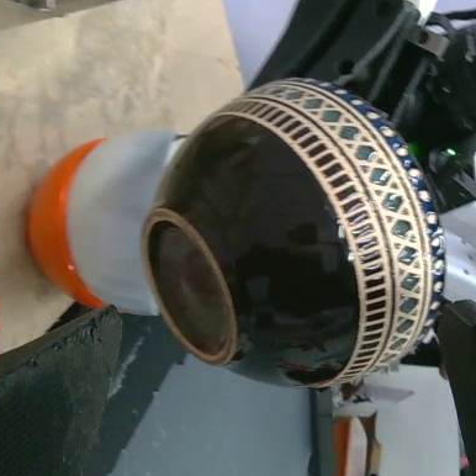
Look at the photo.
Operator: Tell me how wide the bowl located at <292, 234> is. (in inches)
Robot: about 4 inches
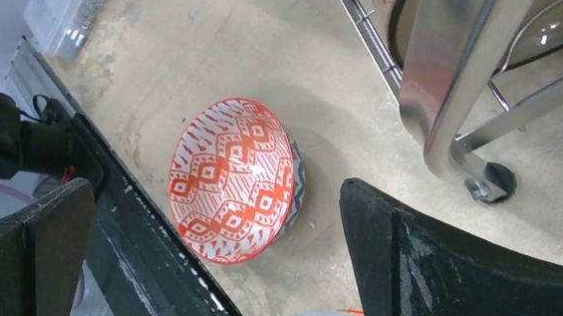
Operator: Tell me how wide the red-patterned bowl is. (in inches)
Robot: about 4 inches
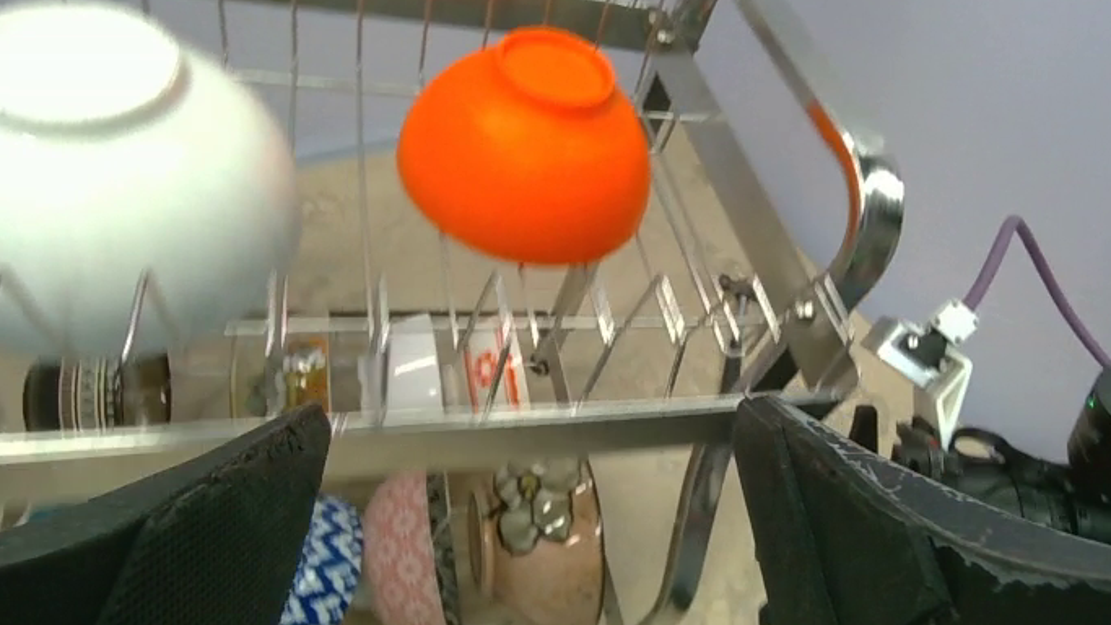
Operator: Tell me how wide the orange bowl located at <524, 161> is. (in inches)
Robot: about 4 inches
